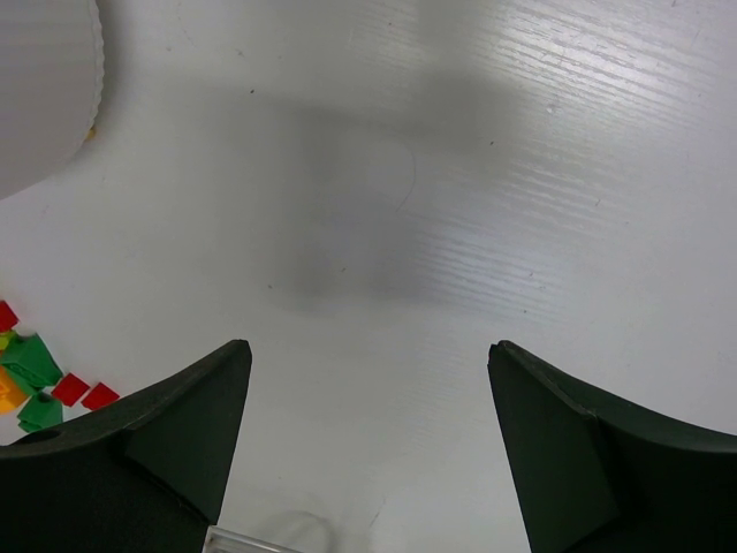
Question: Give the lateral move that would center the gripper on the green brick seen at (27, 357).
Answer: 209 mm to the left, approximately.

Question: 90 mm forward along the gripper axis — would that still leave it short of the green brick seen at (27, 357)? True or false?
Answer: false

